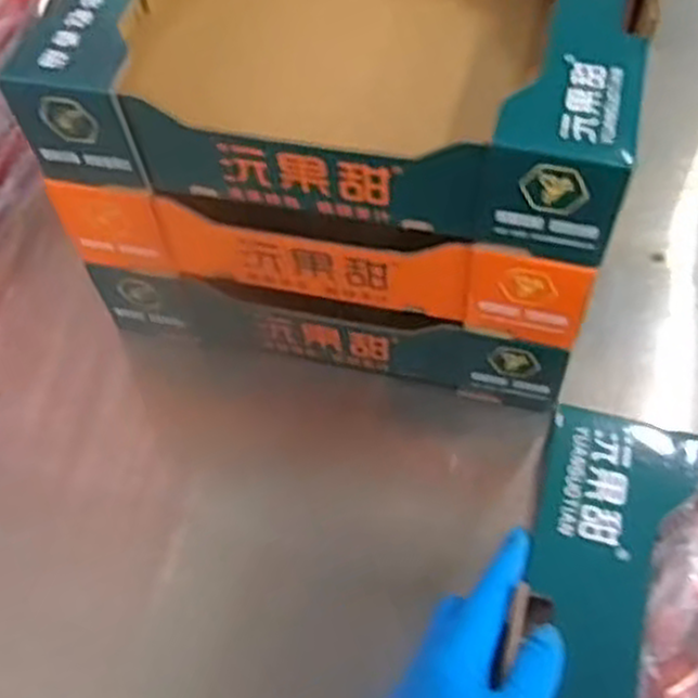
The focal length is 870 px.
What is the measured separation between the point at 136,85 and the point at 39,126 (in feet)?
0.39

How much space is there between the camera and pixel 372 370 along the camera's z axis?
28.79 inches

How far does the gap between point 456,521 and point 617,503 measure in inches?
9.93

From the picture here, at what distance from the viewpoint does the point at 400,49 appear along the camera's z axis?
69.3cm

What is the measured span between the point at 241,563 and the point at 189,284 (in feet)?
0.75

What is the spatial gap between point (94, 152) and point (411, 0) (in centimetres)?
30.1

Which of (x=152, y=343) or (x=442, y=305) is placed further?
(x=152, y=343)

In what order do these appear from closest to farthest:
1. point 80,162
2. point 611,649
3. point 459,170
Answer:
point 611,649 < point 459,170 < point 80,162

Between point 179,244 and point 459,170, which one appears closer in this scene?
point 459,170

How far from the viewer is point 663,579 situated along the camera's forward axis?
16.25 inches

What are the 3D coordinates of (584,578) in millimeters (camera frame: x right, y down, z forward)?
(116, 113, 420)

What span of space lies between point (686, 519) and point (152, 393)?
480 mm

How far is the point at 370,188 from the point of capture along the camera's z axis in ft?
1.83

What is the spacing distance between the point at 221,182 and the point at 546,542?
1.047 feet

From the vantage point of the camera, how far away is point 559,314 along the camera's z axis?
1.977 ft

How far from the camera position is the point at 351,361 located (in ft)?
2.40

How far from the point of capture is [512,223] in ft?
1.78

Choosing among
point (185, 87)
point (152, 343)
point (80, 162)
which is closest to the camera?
point (80, 162)

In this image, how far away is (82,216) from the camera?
0.65 metres

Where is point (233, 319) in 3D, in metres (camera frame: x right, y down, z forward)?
(-0.096, -0.024, 0.728)

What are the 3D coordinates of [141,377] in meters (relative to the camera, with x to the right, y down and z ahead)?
(-0.185, 0.026, 0.774)

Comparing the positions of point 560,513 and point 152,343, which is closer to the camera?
point 560,513

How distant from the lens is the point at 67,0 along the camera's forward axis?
1.937 feet
